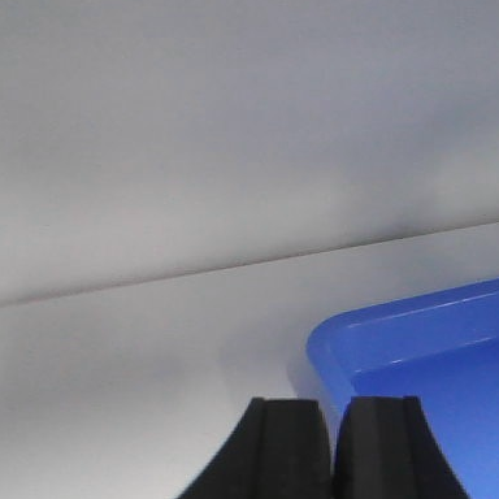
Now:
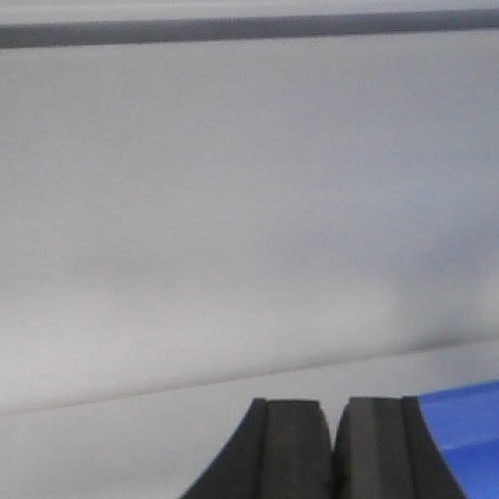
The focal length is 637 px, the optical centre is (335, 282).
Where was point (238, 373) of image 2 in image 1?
[174, 270]
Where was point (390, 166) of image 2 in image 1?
[342, 34]
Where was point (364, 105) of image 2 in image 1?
out of view
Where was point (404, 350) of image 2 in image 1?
[356, 242]
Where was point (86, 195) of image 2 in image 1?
out of view
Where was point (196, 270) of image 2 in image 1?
[118, 158]
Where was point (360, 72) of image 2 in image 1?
out of view
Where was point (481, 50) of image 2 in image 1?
out of view
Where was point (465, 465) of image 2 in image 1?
[415, 381]
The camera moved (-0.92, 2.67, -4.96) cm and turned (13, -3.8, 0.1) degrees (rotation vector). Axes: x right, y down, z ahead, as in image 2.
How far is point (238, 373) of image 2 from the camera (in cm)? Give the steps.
In image 1: (174, 270)
Lens distortion: small
Without the rotation = (174, 270) rotated by (-13, 3.8, -0.1) degrees = (216, 416)
Shift in y = 416 - 373 = 43 px
Pixels from centre = 416 - 282 = 134 px
Depth = (focal length * move down - pixels from centre * move ahead) / shift = (637 * 2.67 - 134 * (-4.96)) / 43 = (1700.79 - (-664.64)) / 43 = 2365.43 / 43 = 55.0 cm
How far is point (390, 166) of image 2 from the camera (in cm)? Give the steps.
In image 1: (342, 34)
Lens distortion: small
Without the rotation = (342, 34) rotated by (-13, 3.8, -0.1) degrees = (383, 189)
Shift in y = 189 - 166 = 23 px
Pixels from centre = 189 - 282 = -93 px
Depth = (focal length * move down - pixels from centre * move ahead) / shift = (637 * 2.67 - (-93) * (-4.96)) / 23 = (1700.79 - 461.28) / 23 = 1239.51 / 23 = 53.9 cm
